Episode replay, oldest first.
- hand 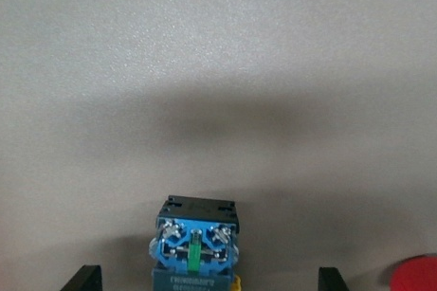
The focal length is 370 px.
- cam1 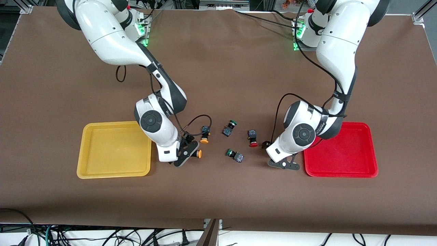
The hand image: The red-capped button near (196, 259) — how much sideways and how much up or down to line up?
Centering the claw on the red-capped button near (196, 259) means moving it 0.5 centimeters to the left and 1.2 centimeters up.
